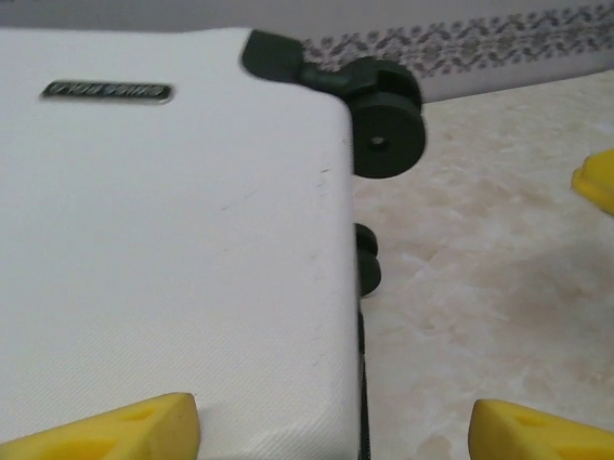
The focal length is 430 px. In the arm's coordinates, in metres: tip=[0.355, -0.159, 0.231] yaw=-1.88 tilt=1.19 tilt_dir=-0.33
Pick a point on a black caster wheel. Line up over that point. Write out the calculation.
Black caster wheel: pixel (369, 265)
Spot straight below the gripper: (330, 432)
Gap right in the picture: about 0.039 m
Gap up in the picture: about 0.190 m
Picture right, in the arm's axes = (cos(yaw), sin(yaw)) = (cos(-1.88), sin(-1.88)) = (-0.304, -0.953)
Picture up, in the arm's axes = (-sin(yaw), cos(yaw)) = (0.953, -0.304)
Move = gap right * picture right + gap up * picture up = 0.039 * (-0.304, -0.953) + 0.190 * (0.953, -0.304) = (0.169, -0.095) m
New position = tip + move = (0.355, -0.159) + (0.169, -0.095) = (0.524, -0.254) m
Distance to move = sqrt(0.169^2 + (-0.095)^2) = 0.194 m
Lined up to begin with (within 0.02 m)? 0.194 >= 0.02, so no
